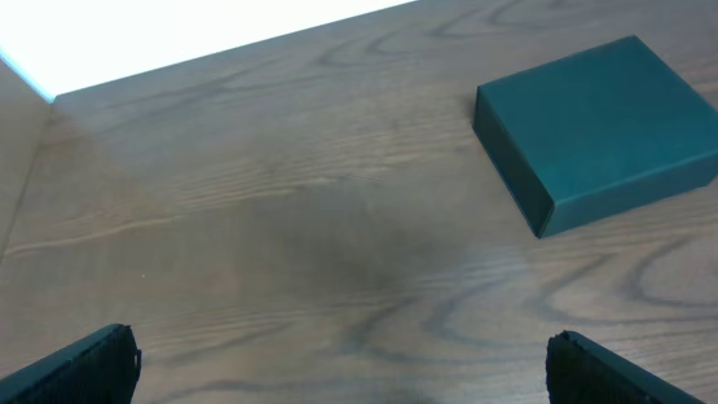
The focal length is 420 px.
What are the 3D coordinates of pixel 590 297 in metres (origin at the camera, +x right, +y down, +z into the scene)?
(0.242, 0.100, 0.448)

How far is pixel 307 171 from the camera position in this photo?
593 mm

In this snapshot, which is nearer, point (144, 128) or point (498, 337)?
point (498, 337)

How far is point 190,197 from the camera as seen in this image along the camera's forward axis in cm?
60.3

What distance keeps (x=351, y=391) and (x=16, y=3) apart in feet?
2.475

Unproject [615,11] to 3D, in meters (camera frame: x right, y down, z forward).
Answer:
(0.394, -0.294, 0.657)

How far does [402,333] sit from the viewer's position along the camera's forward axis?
0.458 metres

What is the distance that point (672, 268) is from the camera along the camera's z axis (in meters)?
0.449

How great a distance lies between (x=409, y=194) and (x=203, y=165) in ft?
1.037

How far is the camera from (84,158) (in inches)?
26.91

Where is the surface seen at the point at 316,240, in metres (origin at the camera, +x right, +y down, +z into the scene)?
(-0.055, 0.048, 0.534)

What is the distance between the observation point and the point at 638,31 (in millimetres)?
629

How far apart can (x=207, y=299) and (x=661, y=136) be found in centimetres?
53.7

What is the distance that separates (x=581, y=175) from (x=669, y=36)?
14.04 inches

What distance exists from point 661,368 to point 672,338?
0.107 feet

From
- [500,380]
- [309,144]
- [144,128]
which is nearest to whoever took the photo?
[500,380]

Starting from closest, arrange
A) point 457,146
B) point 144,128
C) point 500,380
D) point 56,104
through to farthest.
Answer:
point 500,380 < point 457,146 < point 144,128 < point 56,104

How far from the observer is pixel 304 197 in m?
0.571

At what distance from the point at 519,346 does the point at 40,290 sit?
0.619 m

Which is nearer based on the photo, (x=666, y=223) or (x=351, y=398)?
(x=351, y=398)

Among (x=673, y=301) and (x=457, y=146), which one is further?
(x=457, y=146)

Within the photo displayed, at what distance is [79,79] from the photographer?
762 millimetres

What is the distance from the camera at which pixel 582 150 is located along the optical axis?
0.442 metres
